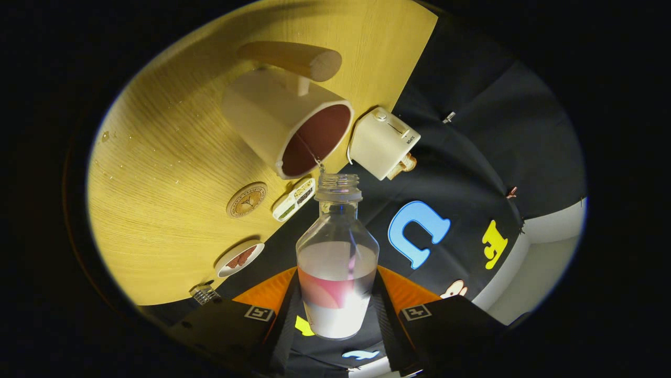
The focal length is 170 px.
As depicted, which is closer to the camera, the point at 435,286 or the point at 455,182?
the point at 435,286

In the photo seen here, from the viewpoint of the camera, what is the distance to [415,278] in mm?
660

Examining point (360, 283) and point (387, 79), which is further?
point (387, 79)

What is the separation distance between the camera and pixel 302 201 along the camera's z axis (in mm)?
475

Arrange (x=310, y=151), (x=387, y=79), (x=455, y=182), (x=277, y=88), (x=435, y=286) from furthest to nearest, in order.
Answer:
(x=455, y=182) → (x=435, y=286) → (x=387, y=79) → (x=310, y=151) → (x=277, y=88)

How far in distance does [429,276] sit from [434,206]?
39.6 cm

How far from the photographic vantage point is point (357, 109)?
1.171ft

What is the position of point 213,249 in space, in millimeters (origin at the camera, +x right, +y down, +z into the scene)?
(-245, 119, 250)

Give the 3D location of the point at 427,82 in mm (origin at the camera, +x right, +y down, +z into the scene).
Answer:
(505, -751, 684)

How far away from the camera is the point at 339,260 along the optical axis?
9.6cm

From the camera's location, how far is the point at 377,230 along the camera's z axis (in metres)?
0.71

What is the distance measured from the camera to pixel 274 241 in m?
0.66

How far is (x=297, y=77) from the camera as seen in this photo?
0.07m

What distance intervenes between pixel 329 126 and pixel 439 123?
1.03 meters

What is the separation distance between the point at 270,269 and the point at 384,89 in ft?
2.77

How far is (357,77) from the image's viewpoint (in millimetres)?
236

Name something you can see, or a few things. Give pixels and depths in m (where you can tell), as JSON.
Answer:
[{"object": "wooden table", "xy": [173, 172]}, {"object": "wooden handle", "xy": [293, 58]}, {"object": "divided tray", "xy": [293, 199], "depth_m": 0.400}, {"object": "round coaster", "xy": [246, 199], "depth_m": 0.249}, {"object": "round plate", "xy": [239, 258]}, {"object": "clear plastic bottle", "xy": [337, 262]}]
